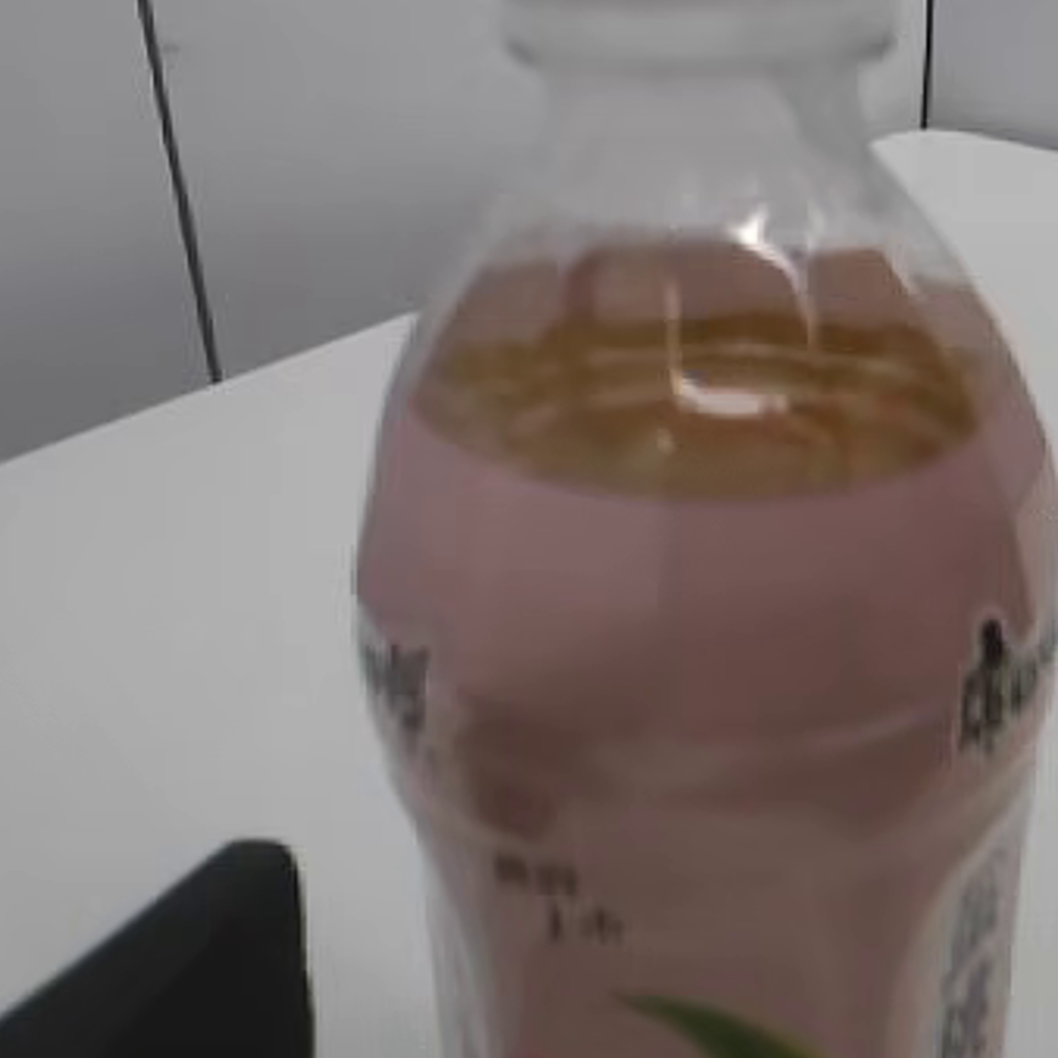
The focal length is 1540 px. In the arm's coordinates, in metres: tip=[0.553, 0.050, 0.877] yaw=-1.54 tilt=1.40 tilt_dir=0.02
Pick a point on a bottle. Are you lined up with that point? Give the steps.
Bottle: at (712, 536)
Going straight down, the gripper lands at: (792, 947)
Offset right in the image ≈ -0.008 m
Offset up in the image ≈ 0.007 m
Image right, in the arm's axes = (cos(yaw), sin(yaw)) = (cos(-1.54), sin(-1.54)) = (0.031, -1.000)
Image up, in the arm's axes = (-sin(yaw), cos(yaw)) = (1.000, 0.031)
Move = offset right · image right + offset up · image up = -0.008 · (0.031, -1.000) + 0.007 · (1.000, 0.031) = (0.007, 0.008) m
Target = tip + move = (0.553, 0.050) + (0.007, 0.008) = (0.560, 0.058) m
Distance to move = √(0.007² + 0.008²) = 0.011 m
Lined up (within 0.02 m)? 0.011 < 0.02, so yes
